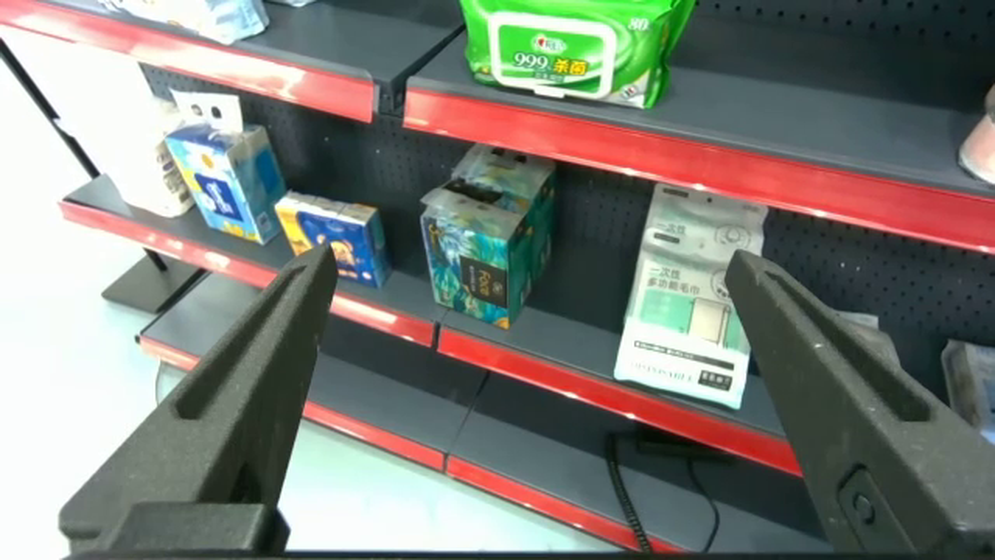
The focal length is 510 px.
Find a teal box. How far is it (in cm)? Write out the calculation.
Location: (226, 161)
Endpoints: (212, 128), (255, 242)
Size in the image = √((255 - 212)² + (242 - 128)²) = 122 px
True size ≈ 18.6 cm
Depth = focal length × true size / size in the image = 510 × 18.6 / 122 = 77.8 cm
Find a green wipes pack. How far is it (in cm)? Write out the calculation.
Location: (585, 49)
Endpoints: (467, 54), (669, 54)
Size in the image = 669 - 467 = 202 px
True size ≈ 18.1 cm
Depth = focal length × true size / size in the image = 510 × 18.1 / 202 = 45.7 cm
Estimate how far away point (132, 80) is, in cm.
79.8
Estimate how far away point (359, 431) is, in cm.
100.1
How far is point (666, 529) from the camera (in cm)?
91.4
